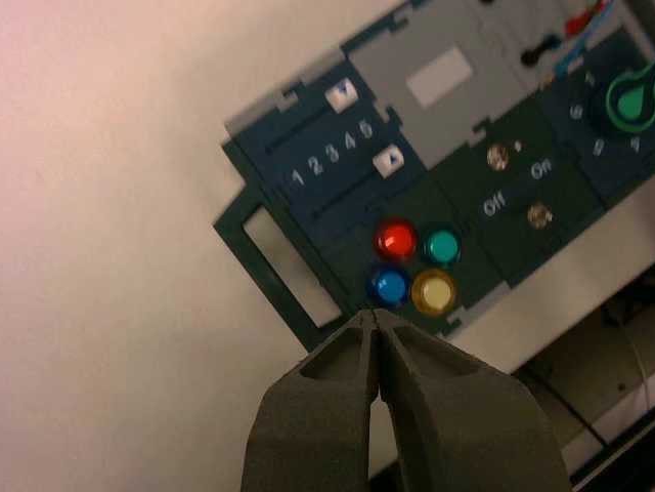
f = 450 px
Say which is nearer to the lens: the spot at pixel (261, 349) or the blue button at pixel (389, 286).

the blue button at pixel (389, 286)

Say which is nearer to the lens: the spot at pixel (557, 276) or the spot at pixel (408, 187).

the spot at pixel (408, 187)

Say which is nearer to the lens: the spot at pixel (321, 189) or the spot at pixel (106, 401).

the spot at pixel (321, 189)

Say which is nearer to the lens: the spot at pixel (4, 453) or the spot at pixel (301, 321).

the spot at pixel (301, 321)

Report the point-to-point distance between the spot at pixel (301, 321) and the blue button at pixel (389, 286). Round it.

around 7 centimeters

